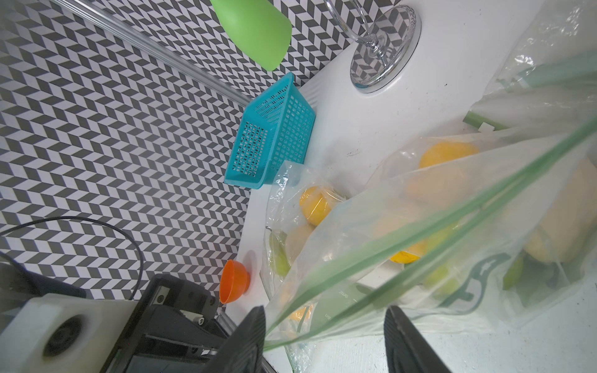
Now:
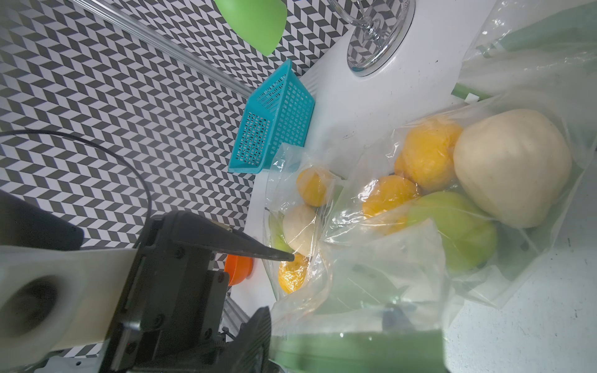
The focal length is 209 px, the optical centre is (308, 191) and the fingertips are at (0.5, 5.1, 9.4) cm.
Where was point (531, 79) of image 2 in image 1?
[550, 113]
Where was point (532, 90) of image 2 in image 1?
[550, 125]
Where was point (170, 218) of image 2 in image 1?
[168, 277]
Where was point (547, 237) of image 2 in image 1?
[576, 270]
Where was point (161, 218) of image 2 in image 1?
[161, 277]
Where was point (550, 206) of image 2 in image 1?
[585, 241]
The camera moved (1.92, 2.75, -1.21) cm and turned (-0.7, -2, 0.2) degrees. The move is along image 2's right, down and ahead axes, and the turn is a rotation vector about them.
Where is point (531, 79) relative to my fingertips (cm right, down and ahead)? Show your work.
Match in image 1: (550, 113)
Lens distortion: small
With the camera's turn undone = (550, 113) rotated by (0.7, 2, -0.2) degrees = (569, 106)
Parallax in x = 569 - 531 = 38 px
Pixels from centre = 569 - 308 = 261 px
Depth = (focal length * move right - pixels from centre * move ahead) / parallax = (209 * 1.92 - 261 * (-1.21)) / 38 = (401.28 - (-315.81)) / 38 = 717.09 / 38 = 18.9 cm
Right of the camera: about 20.2 cm
Down from the camera: about -9.6 cm
Offset = (right, down, depth) - fingertips = (20.2, -9.6, 18.9) - (0.5, 5.1, 9.4) = (19.7, -14.7, 9.5) cm
Between the fingers? no
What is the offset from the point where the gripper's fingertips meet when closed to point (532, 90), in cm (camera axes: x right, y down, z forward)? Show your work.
Match in image 1: (550, 125)
Lens distortion: small
With the camera's turn undone = (550, 125) rotated by (0.7, 2, -0.2) degrees = (569, 118)
Parallax in x = 569 - 532 = 37 px
Pixels from centre = 569 - 308 = 261 px
Depth = (focal length * move right - pixels from centre * move ahead) / parallax = (209 * 1.92 - 261 * (-1.21)) / 37 = (401.28 - (-315.81)) / 37 = 717.09 / 37 = 19.4 cm
Right of the camera: about 20.8 cm
Down from the camera: about -8.8 cm
Offset = (right, down, depth) - fingertips = (20.8, -8.8, 19.4) - (0.5, 5.1, 9.4) = (20.3, -13.9, 10.0) cm
Between the fingers? no
